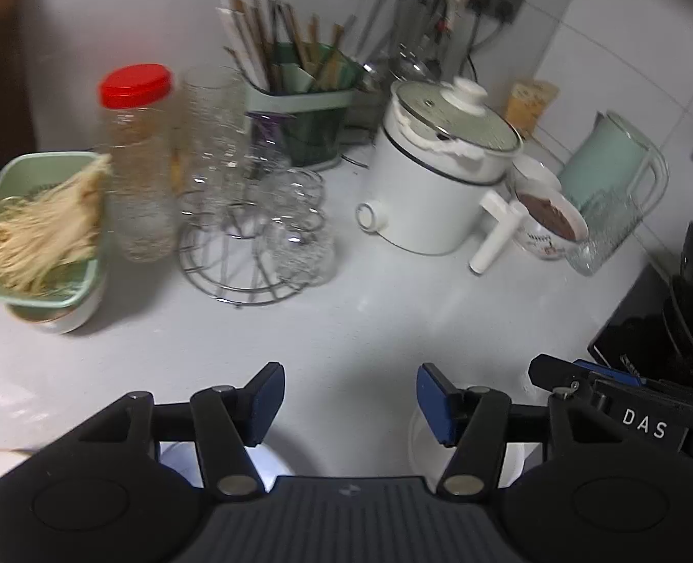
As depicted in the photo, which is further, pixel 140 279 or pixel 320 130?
pixel 320 130

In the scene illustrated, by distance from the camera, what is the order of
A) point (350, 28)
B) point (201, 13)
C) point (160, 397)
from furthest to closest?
point (350, 28) > point (201, 13) > point (160, 397)

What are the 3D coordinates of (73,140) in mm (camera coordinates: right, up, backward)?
(-356, 184, -384)

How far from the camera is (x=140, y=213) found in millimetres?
336

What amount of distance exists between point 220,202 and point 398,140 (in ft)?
0.675

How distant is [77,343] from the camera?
0.305 m

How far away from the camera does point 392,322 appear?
0.417 m

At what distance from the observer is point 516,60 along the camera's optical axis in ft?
2.464

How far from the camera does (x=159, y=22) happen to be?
0.343m

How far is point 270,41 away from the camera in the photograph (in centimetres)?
36.8

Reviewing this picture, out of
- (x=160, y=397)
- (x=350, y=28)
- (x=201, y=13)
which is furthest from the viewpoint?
(x=350, y=28)

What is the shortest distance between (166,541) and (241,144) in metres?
0.367

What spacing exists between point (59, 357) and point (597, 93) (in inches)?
44.62

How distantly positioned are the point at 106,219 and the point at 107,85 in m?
0.190

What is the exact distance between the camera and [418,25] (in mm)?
458

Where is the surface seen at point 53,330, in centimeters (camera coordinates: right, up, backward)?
(-26.5, -4.4, -27.3)

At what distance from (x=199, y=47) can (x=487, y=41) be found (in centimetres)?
58.7

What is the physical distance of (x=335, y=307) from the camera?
41.3cm

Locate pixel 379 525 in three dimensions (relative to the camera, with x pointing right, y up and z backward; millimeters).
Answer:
(5, -37, -50)

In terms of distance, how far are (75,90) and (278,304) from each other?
1.206 feet

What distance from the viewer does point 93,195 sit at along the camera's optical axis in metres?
0.237

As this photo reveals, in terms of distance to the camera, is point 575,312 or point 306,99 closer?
point 306,99

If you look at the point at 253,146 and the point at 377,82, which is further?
the point at 377,82
